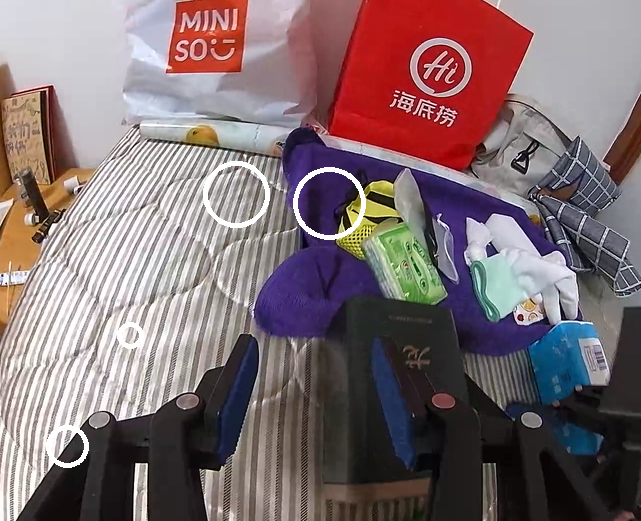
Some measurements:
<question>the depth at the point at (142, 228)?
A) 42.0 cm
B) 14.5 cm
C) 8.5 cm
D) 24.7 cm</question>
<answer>D</answer>
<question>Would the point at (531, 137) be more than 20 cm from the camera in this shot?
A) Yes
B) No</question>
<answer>A</answer>
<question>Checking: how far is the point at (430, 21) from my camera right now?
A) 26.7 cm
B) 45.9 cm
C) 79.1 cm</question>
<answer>A</answer>
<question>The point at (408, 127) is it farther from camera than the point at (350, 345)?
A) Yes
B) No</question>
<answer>A</answer>
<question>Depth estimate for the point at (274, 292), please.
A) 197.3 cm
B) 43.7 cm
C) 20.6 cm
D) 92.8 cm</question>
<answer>C</answer>
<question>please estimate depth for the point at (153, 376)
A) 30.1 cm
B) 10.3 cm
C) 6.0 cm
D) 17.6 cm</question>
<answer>D</answer>
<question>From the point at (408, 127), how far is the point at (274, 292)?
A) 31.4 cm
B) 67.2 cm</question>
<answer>A</answer>
